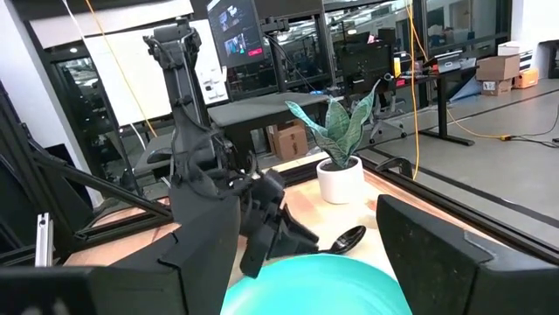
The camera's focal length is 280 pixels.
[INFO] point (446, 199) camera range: 49.8 cm
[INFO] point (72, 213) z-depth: 64.8 cm
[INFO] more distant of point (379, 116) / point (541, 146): Point (379, 116)
